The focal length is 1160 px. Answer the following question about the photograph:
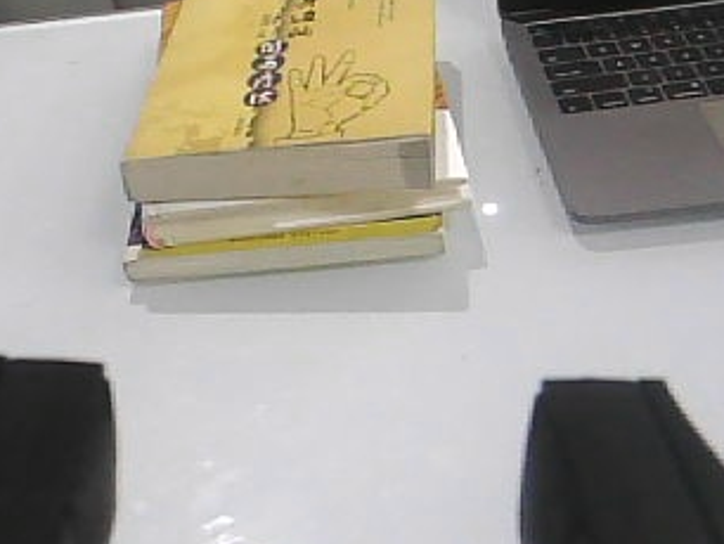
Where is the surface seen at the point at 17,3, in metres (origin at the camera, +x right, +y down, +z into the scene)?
(-0.280, -0.218, 0.925)

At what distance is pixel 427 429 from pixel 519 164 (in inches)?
7.44

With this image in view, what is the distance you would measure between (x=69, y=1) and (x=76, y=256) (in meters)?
0.458

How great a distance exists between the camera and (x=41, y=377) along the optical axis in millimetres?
110

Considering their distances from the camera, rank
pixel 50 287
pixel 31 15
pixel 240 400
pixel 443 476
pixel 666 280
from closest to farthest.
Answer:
pixel 443 476
pixel 240 400
pixel 666 280
pixel 50 287
pixel 31 15

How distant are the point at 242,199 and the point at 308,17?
13.0cm

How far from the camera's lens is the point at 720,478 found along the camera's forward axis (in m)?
0.098

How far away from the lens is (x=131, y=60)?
734mm

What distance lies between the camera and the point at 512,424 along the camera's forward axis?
18.49 inches

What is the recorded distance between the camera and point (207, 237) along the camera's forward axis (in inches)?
21.62

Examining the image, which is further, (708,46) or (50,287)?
(708,46)

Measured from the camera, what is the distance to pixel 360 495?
0.449 metres

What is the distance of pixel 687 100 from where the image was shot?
62.2 centimetres

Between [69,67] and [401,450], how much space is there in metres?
0.392

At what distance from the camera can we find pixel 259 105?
1.807 ft

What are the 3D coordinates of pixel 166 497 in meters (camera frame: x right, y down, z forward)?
(-0.076, 0.087, 0.456)

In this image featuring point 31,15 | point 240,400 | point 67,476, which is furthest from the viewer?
point 31,15

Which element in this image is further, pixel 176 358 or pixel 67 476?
pixel 176 358

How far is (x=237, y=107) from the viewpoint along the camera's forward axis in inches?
21.71

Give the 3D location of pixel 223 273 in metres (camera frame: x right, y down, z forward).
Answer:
(-0.066, 0.001, 0.555)

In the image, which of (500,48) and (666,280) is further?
(500,48)

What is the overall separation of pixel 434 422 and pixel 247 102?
0.602ft

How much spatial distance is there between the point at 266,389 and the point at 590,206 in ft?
0.595
